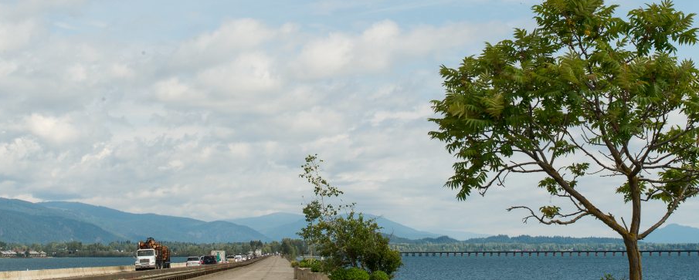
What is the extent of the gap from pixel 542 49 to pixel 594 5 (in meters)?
1.07

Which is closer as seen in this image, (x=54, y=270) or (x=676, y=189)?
(x=676, y=189)

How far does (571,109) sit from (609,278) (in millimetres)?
2711

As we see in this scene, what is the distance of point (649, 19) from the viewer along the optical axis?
11893mm

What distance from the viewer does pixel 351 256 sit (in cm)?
2217

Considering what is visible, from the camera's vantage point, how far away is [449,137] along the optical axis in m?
12.7

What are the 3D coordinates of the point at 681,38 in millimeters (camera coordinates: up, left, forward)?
(1575, -5137, 11902)

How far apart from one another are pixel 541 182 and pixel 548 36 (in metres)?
2.73

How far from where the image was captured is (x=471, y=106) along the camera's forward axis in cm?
1115

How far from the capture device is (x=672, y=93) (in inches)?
455

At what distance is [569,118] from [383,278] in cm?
744

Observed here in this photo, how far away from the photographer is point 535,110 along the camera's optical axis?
11.9 m

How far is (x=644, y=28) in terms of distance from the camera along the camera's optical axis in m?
12.1

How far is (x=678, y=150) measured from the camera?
12.5m

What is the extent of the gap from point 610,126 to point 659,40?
5.15ft

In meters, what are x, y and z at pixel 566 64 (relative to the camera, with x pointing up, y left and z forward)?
(1.10, -3.15, 11.14)

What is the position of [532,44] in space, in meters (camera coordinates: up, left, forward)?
(1.57, -3.01, 12.60)

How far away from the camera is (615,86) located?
11.5m

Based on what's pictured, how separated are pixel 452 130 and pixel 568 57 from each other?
6.91 ft

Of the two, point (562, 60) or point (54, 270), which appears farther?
point (54, 270)
